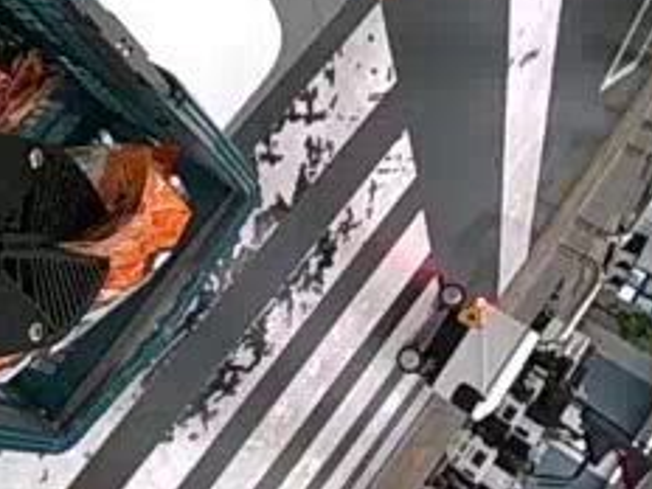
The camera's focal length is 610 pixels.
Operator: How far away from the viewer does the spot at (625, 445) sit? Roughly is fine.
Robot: about 19ft
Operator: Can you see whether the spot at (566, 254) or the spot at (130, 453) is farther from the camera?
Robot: the spot at (566, 254)
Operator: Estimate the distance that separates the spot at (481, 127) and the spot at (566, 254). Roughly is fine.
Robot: about 14ft
